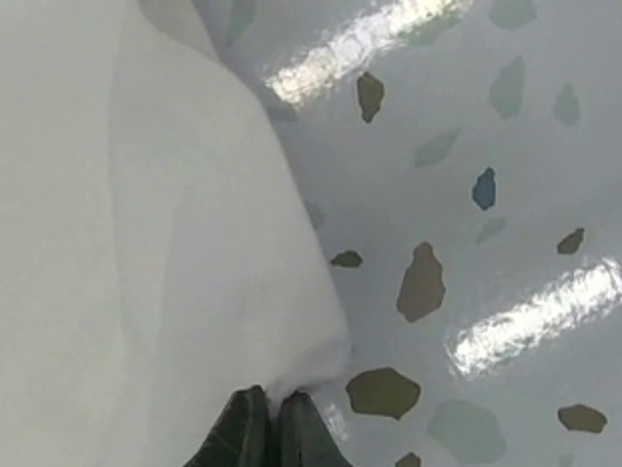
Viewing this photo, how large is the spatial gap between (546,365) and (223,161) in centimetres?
10.9

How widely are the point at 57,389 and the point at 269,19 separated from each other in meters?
0.127

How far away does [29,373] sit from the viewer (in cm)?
23.8

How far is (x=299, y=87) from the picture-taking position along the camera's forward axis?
22.4 cm

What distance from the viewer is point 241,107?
22.6 centimetres

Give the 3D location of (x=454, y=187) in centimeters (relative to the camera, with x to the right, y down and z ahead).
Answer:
(4.0, -1.2, 22.3)

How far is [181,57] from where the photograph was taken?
8.86 inches

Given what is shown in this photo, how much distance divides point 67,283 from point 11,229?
2.3 centimetres

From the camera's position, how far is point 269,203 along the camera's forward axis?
226 mm

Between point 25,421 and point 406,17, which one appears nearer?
point 406,17

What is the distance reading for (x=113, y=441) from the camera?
0.238 m

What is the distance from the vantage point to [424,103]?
22.1 cm

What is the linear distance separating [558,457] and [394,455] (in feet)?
0.157

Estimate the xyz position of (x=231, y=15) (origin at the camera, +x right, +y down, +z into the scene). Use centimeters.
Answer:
(-2.2, -6.0, 22.3)

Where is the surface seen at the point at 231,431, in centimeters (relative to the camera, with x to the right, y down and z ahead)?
(-1.2, 3.0, 11.6)

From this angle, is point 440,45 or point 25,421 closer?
point 440,45

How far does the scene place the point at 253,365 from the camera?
0.721 feet

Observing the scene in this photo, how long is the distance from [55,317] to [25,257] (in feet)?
0.066

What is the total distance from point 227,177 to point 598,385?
0.400 feet

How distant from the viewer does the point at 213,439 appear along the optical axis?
0.113 m
